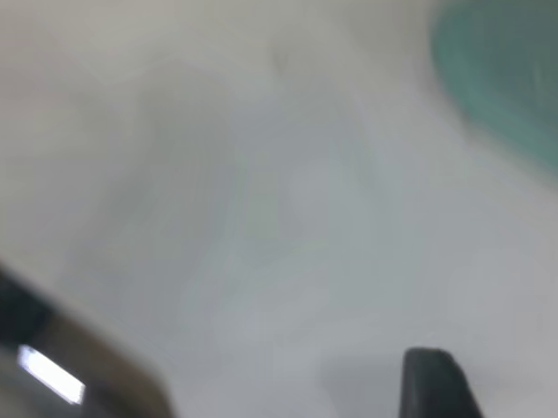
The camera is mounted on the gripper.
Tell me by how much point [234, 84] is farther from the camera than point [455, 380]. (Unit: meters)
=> 0.405
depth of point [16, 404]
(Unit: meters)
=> 0.470
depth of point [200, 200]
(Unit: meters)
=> 0.498
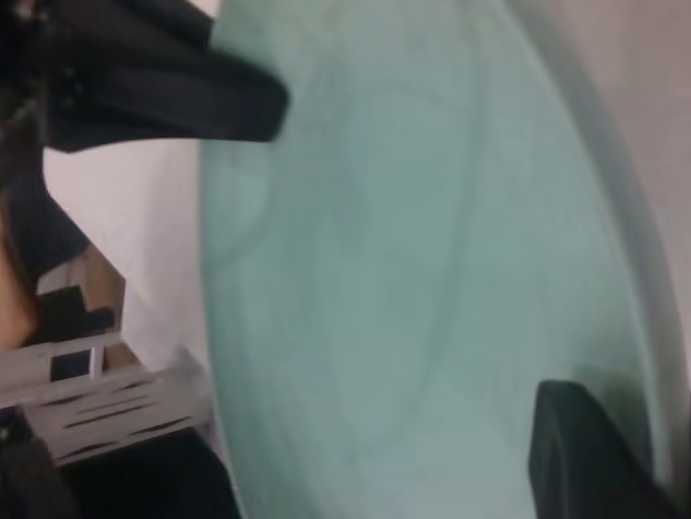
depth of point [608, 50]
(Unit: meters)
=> 0.235
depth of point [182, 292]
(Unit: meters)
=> 0.490
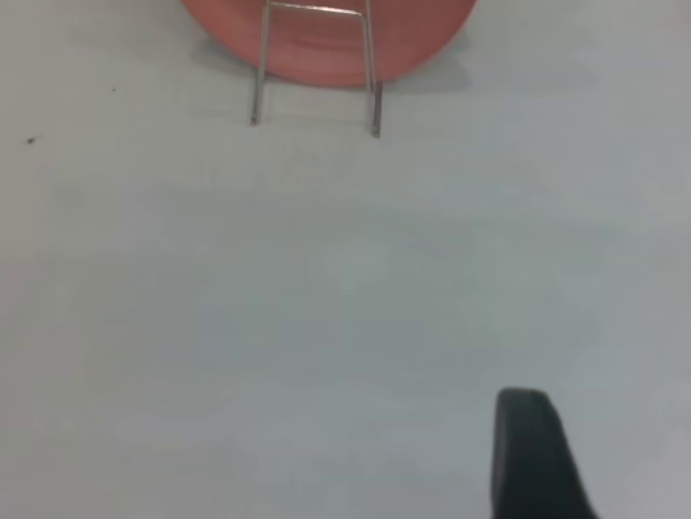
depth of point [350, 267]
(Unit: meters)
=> 0.483
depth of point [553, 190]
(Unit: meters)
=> 0.518
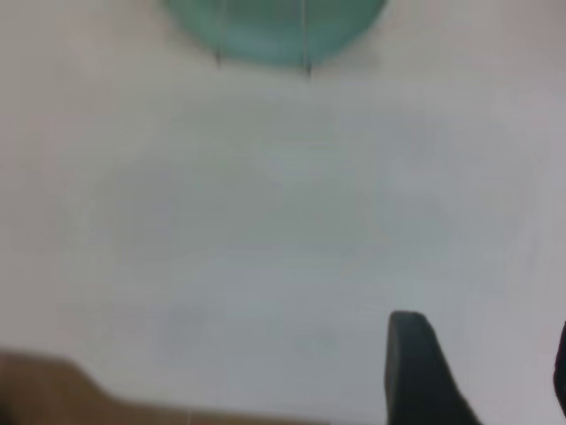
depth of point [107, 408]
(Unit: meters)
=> 0.386
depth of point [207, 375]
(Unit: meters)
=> 0.397
